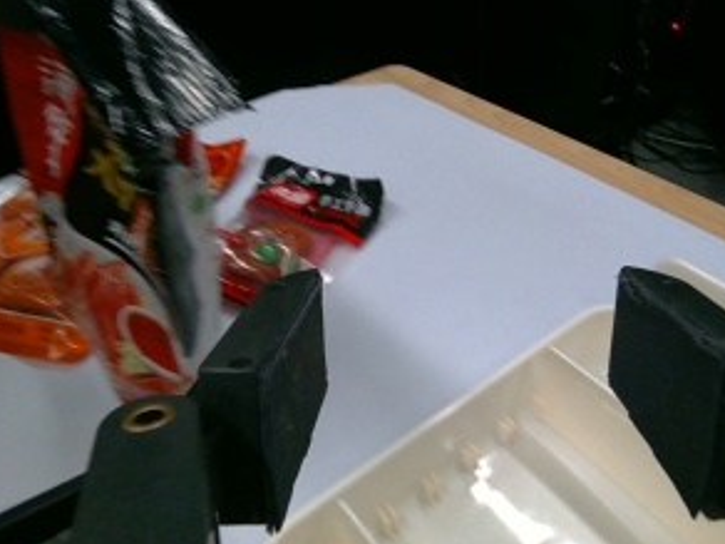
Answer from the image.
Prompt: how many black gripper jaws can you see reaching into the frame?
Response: Two

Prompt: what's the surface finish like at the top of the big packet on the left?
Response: It's shiny, crinkled foil-like black plastic with silvery highlights.

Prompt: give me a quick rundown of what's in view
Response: A white-topped table with a wooden edge holds several shiny snack-style packets on the left, and a cream plastic tray sits at the lower right. Black gripper jaws come in from the left and right sides, and the background is dark with some cables at the upper right.

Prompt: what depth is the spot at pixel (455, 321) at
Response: About 13.8 inches.

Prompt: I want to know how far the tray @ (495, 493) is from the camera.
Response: About 10.3 inches.

